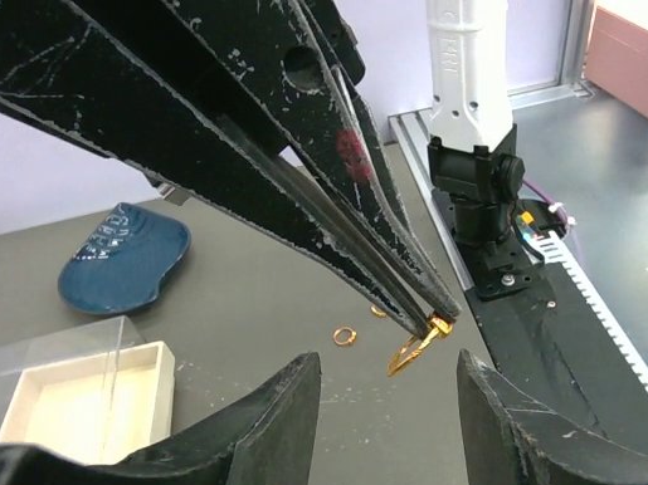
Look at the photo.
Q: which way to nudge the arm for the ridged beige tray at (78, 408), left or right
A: left
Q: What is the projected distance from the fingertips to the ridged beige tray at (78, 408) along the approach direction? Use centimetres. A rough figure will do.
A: about 13 centimetres
